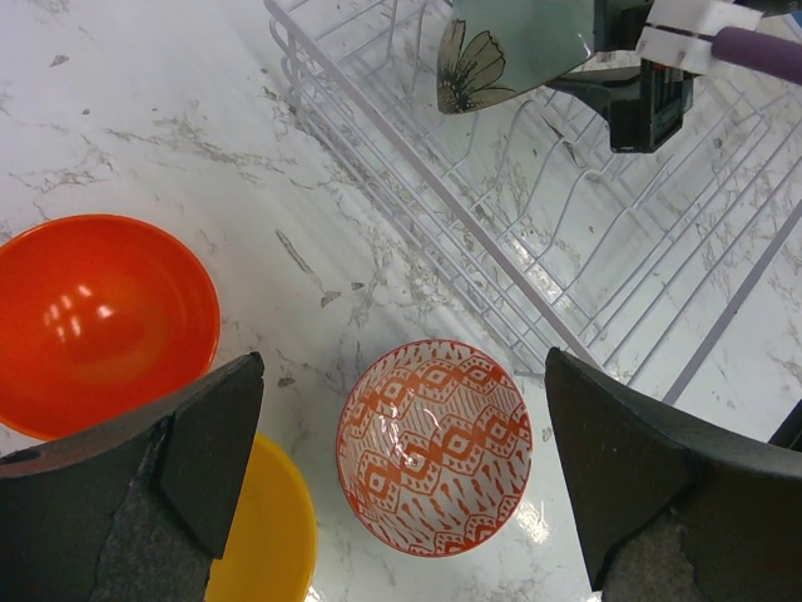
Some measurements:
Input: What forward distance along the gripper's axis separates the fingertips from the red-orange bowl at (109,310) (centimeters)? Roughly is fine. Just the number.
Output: 9
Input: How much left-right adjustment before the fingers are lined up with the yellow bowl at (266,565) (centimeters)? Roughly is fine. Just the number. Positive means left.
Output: 7
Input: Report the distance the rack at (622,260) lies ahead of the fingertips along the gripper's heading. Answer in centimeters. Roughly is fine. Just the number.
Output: 21
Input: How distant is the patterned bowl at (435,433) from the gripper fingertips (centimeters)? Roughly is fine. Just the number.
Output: 19
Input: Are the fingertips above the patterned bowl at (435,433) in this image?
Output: yes
